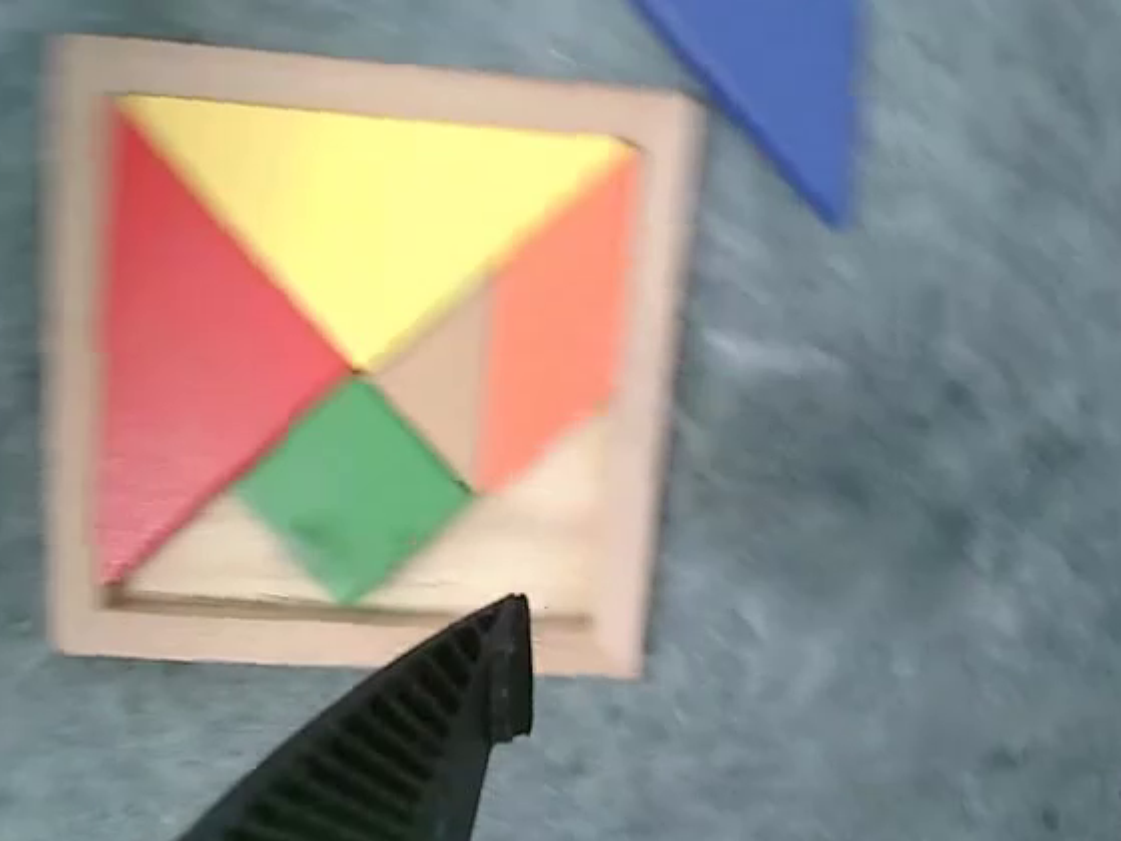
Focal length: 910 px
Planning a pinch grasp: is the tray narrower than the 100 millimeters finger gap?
No
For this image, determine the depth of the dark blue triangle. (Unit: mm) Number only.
187
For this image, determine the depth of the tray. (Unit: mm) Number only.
192
